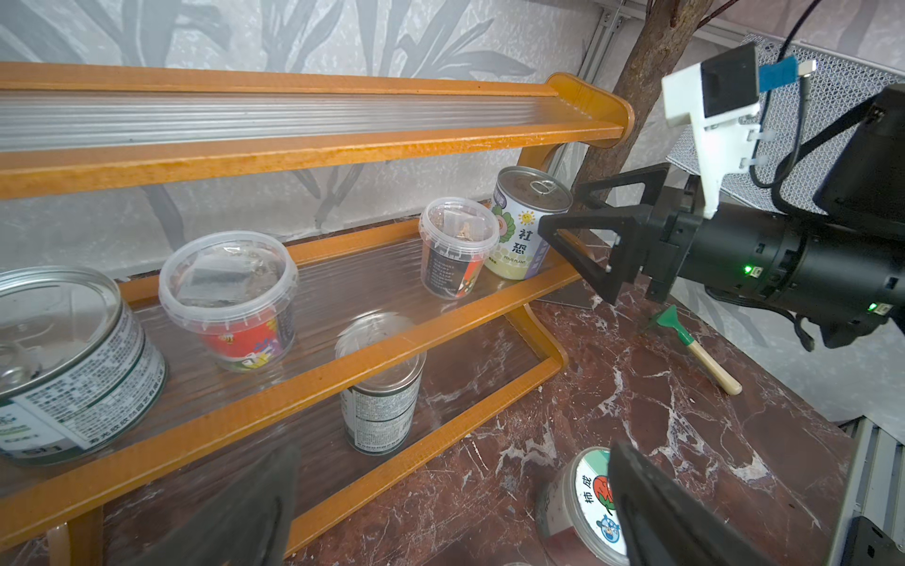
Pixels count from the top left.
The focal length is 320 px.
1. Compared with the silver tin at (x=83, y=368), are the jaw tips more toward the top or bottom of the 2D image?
Bottom
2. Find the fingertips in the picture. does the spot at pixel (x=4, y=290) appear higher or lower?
Higher
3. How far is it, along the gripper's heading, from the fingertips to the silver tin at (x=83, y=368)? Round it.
2 in
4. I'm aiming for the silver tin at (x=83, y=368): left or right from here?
Left
